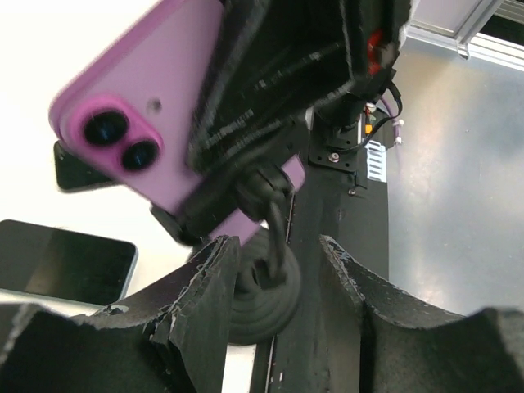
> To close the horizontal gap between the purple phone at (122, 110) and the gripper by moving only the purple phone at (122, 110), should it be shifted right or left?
Right
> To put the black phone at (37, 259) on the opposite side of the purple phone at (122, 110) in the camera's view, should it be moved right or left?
Right
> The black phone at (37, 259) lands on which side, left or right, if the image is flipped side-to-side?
Right
